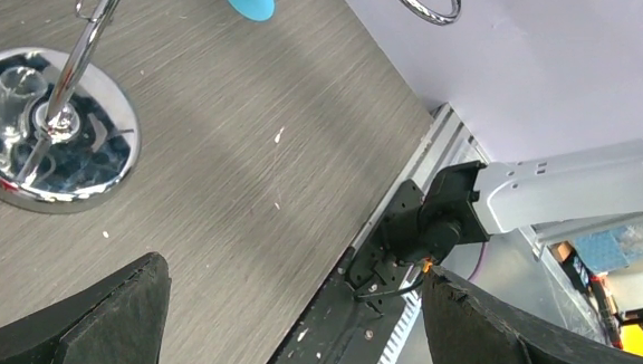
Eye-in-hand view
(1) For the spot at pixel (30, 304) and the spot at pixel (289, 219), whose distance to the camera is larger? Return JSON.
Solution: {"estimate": "spot at pixel (289, 219)"}
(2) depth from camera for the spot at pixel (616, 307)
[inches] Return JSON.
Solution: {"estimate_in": 36.9}
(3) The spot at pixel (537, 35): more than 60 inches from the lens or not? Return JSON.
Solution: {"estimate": false}
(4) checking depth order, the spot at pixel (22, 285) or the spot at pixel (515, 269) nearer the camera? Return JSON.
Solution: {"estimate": "spot at pixel (22, 285)"}
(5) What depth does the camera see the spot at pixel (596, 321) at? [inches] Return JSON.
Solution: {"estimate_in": 35.3}
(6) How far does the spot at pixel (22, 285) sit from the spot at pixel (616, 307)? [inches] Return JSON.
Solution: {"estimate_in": 39.6}
